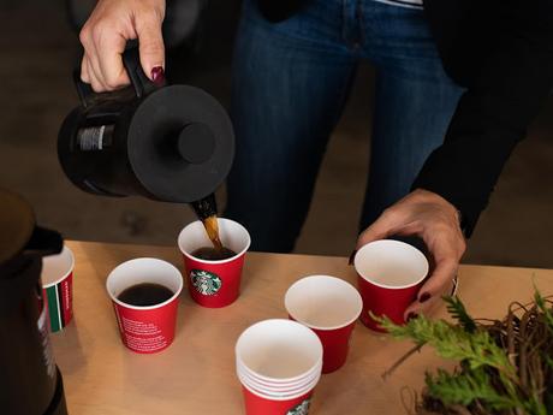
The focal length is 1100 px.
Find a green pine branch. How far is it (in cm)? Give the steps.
Pixel: (455, 343)
Opposite edges: (380, 319), (515, 369)
Size in the image = sqrt((515 - 380)^2 + (369 - 319)^2) = 144 px
Actual size ≈ 10.4 cm
Depth = focal length * actual size / size in the image = 1100 * 10.4 / 144 = 79.4 cm
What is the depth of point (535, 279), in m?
1.06
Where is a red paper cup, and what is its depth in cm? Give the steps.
Pixel: (326, 314)
Opposite edges: (310, 276), (345, 361)
Size in the image = sqrt((345 - 310)^2 + (361 - 276)^2) = 92 px
Actual size ≈ 8.3 cm
Depth = focal length * actual size / size in the image = 1100 * 8.3 / 92 = 99.2 cm
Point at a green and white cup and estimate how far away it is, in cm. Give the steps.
Pixel: (58, 288)
Opposite edges: (57, 331), (64, 247)
Size in the image = sqrt((64 - 57)^2 + (331 - 247)^2) = 84 px
Actual size ≈ 7.5 cm
Depth = focal length * actual size / size in the image = 1100 * 7.5 / 84 = 98.2 cm
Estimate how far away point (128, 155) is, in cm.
91.5
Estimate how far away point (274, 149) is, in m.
1.36
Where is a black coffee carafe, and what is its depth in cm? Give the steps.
Pixel: (147, 140)
Opposite edges: (59, 134), (233, 146)
Size in the image = sqrt((233 - 59)^2 + (146 - 134)^2) = 174 px
Actual size ≈ 14.9 cm
Depth = focal length * actual size / size in the image = 1100 * 14.9 / 174 = 94.2 cm
